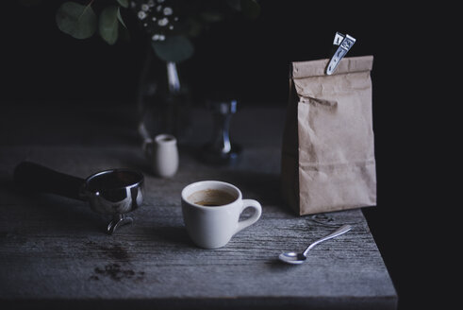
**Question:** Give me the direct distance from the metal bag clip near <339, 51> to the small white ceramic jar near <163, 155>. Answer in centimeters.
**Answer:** It's about 27.7 cm.

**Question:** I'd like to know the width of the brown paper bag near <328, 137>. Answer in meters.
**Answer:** Close to 0.105 m.

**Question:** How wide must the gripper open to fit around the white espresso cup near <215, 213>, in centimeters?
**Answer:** roughly 7.4 cm

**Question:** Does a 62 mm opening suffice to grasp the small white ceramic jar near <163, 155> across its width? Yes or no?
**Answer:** yes

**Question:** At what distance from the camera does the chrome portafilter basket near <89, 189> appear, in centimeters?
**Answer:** Somewhere near 72.3 cm.

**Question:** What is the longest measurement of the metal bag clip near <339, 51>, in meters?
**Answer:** Somewhere around 0.052 m.

